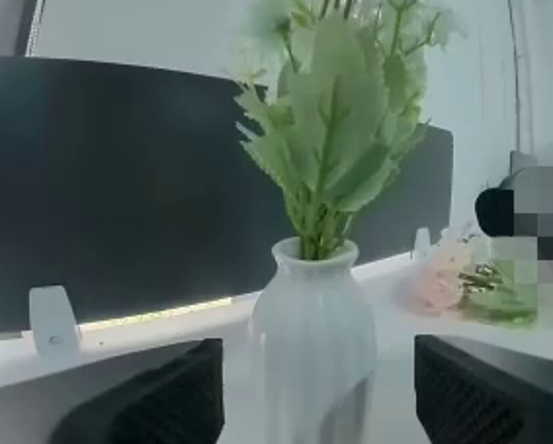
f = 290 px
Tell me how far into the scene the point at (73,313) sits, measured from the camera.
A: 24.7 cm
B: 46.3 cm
A
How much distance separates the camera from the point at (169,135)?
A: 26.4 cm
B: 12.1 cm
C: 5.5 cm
A
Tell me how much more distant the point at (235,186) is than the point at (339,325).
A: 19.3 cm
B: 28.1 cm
A
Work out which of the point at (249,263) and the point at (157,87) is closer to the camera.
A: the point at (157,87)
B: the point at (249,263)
A
